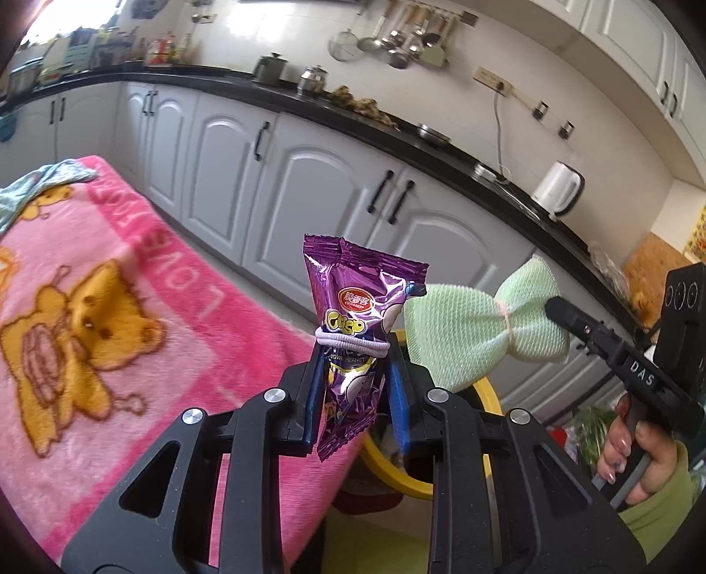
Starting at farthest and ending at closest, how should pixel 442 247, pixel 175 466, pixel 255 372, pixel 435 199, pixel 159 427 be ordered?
pixel 442 247
pixel 435 199
pixel 255 372
pixel 159 427
pixel 175 466

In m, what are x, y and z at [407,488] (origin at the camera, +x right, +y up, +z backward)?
(0.061, -0.230, -0.233)

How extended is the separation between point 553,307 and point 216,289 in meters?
0.33

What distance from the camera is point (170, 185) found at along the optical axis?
95.1 cm

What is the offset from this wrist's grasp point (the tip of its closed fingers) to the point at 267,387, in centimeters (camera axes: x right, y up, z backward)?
(-7.6, -6.0, -9.1)

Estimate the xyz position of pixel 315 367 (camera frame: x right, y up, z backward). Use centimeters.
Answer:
(-1.4, -3.1, -9.4)

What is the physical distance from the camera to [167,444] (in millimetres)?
51

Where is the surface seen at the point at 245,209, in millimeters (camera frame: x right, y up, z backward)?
(-370, 245, -860)

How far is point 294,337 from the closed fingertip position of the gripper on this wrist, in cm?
16.6

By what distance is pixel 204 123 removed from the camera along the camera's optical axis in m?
0.75

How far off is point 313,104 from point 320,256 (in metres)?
0.68

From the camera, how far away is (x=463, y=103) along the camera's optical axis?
89.9 centimetres

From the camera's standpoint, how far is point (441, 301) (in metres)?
0.19

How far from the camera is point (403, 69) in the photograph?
90.9 centimetres

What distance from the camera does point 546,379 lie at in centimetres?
73.2

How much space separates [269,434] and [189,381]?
18.5 cm

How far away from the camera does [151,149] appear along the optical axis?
0.90 metres

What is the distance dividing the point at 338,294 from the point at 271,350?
17.5 centimetres

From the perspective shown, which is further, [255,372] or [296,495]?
[255,372]

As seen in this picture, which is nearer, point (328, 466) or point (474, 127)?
point (328, 466)

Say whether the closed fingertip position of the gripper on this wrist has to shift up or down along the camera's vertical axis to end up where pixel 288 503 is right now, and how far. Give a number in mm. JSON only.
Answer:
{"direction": "down", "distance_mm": 133}

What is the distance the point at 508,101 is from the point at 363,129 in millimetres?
768

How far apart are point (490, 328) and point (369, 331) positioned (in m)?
0.11

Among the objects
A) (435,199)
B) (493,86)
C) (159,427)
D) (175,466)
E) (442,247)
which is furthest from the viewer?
(493,86)

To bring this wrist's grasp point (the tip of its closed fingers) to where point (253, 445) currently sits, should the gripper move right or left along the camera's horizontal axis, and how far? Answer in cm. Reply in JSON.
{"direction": "left", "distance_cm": 2.5}

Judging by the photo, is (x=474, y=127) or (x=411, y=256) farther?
(x=474, y=127)

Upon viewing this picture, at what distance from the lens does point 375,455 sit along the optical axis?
10.14 inches
